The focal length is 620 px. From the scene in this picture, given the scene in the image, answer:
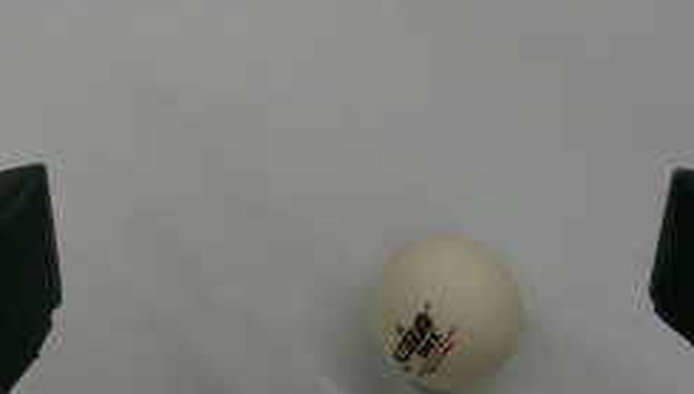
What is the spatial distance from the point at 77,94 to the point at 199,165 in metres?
0.050

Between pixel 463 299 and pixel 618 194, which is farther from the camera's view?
pixel 618 194

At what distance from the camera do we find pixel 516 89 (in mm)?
239

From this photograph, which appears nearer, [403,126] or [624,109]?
[403,126]

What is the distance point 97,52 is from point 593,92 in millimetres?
189

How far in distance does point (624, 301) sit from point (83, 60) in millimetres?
196

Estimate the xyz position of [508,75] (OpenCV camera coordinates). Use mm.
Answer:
(62, -48, 242)

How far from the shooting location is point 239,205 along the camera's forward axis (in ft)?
0.629

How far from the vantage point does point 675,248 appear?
3.56 inches

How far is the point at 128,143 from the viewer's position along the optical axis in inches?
7.67

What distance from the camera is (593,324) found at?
7.72 inches

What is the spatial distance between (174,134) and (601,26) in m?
0.186

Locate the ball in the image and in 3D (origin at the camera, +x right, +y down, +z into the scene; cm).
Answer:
(446,313), at (2.3, 2.7, 14.9)

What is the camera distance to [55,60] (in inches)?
8.08

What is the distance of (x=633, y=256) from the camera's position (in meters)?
0.211

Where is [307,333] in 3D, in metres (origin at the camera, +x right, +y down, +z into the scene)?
(-0.012, 0.038, 0.177)

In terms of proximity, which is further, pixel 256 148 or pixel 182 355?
pixel 256 148

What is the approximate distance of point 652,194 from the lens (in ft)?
0.741
